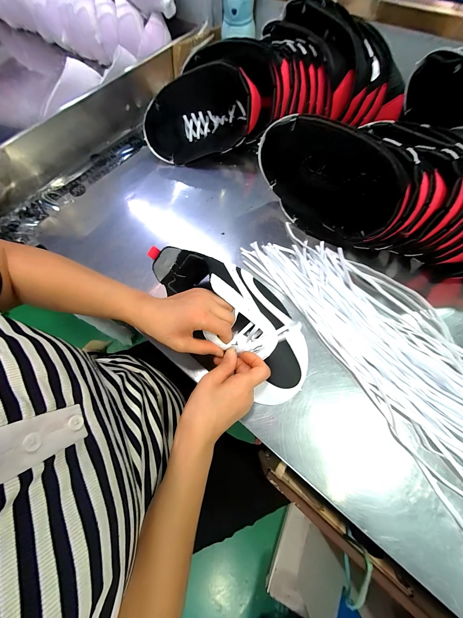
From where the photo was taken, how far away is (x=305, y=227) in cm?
42.9

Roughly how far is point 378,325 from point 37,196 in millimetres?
734

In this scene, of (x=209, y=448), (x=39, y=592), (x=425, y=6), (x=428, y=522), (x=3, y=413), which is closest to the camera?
(x=39, y=592)

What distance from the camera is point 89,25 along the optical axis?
1.958 feet

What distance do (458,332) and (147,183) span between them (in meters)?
0.677

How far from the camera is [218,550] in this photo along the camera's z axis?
2.971 ft

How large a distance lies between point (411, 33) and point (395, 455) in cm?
74.6

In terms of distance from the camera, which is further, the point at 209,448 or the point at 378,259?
the point at 378,259

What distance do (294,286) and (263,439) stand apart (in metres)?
0.242

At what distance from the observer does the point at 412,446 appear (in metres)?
0.290

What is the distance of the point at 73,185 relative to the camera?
50.5 centimetres

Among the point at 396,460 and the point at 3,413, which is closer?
the point at 3,413

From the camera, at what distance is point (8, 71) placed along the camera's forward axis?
108.1cm

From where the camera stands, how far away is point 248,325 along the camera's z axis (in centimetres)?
30.2

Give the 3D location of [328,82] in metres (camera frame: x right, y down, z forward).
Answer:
(0.181, -0.425, 0.409)

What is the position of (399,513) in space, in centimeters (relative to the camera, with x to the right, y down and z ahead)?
(20.5, 25.0, 26.6)

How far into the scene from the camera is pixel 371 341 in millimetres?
337

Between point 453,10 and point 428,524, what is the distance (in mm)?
818

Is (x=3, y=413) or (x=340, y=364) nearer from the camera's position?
(x=3, y=413)

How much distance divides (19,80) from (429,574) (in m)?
2.134

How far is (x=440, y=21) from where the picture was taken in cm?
40.3

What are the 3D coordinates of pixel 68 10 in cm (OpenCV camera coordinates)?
(-45.6, -83.5, 61.0)

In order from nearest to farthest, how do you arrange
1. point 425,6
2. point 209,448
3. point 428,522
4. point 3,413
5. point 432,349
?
point 3,413, point 209,448, point 428,522, point 432,349, point 425,6
